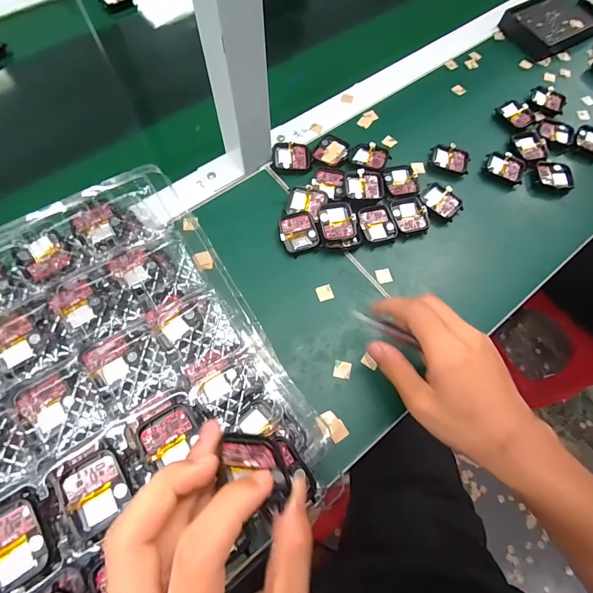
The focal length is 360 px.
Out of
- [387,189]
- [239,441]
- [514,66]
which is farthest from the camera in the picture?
[514,66]

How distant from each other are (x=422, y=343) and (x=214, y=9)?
28.6 centimetres

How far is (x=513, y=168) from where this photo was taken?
0.418m

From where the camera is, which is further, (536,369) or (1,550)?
(536,369)

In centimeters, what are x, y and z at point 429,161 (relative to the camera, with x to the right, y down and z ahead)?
(16.1, -16.3, 42.2)

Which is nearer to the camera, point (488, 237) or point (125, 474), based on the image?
point (125, 474)

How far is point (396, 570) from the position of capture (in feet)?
1.281

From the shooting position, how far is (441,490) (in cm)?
46.7

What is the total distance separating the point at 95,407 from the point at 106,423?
14 millimetres

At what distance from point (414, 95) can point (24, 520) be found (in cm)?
57.4

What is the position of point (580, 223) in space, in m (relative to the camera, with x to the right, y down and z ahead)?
(0.355, -0.091, 0.436)

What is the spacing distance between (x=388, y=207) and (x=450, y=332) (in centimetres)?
18.0

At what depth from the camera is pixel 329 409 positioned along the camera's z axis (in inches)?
12.73

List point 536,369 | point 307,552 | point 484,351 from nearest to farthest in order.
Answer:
point 307,552
point 484,351
point 536,369

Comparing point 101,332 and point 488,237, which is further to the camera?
point 488,237

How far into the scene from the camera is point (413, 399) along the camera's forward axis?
27.0cm

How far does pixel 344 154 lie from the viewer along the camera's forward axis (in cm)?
41.5

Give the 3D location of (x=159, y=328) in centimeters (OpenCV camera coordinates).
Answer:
(-10.2, 2.3, 27.0)

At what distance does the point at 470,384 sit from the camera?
247 mm

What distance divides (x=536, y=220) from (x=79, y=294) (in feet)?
1.619

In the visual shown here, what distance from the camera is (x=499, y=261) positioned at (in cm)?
41.8

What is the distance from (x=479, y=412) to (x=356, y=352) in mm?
120

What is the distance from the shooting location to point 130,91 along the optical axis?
0.695 m
